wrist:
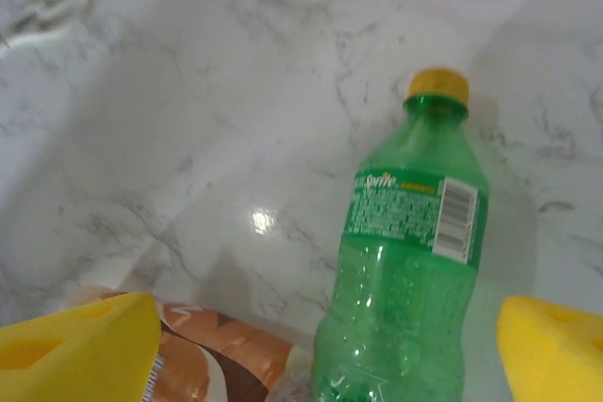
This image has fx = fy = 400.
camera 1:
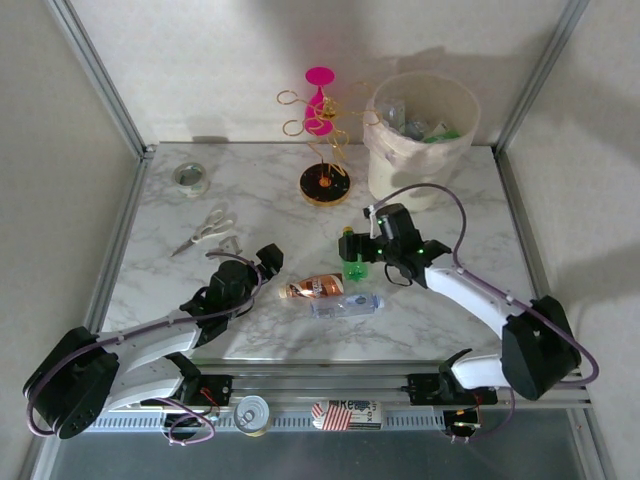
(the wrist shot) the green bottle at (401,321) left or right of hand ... right
